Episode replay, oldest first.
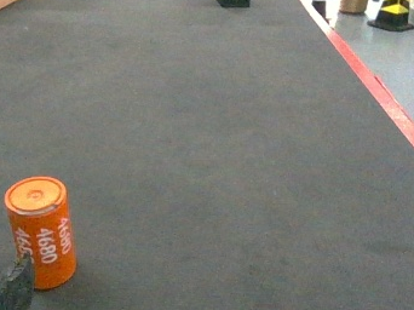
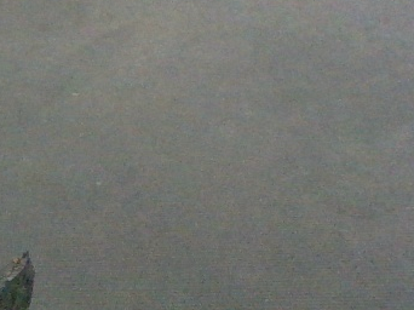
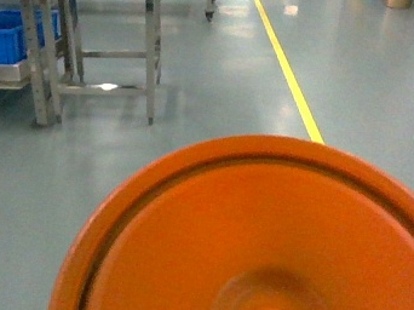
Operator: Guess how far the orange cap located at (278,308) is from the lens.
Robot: 0.081 m or so.
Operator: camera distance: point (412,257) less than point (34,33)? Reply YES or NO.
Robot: YES
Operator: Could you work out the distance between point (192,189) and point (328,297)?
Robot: That's roughly 0.028 m.
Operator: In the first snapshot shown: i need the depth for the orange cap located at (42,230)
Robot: It's roughly 0.351 m from the lens.
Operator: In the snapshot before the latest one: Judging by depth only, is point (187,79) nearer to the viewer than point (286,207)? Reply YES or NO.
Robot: NO
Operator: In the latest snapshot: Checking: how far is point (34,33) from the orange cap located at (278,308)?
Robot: Just about 2.260 m.
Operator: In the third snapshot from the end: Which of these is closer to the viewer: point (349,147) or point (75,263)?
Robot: Point (75,263) is nearer.
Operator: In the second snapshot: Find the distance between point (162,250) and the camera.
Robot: I'd say 0.334 m.
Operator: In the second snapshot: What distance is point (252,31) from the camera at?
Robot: 0.614 m.
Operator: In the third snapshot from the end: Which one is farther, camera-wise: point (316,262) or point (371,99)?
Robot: The more distant is point (371,99).
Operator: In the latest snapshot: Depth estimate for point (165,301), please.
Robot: About 0.080 m from the camera.
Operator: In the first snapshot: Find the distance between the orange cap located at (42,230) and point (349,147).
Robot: 0.420 m or so.
